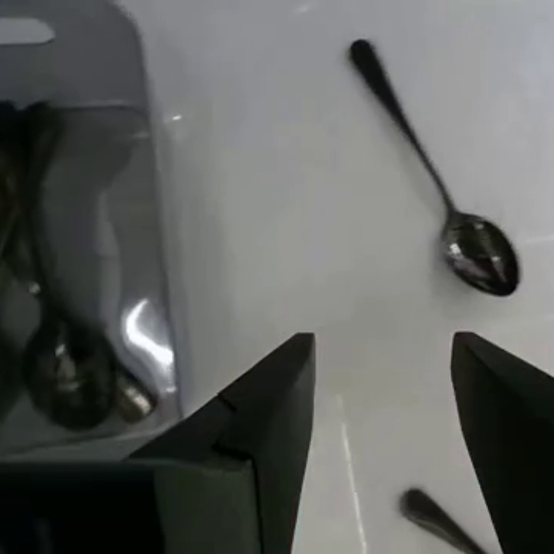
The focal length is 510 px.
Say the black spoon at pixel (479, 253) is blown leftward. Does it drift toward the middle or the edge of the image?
The middle
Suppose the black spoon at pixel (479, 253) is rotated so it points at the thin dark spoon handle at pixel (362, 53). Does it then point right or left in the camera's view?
Left
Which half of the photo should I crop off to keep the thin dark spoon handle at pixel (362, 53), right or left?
Left
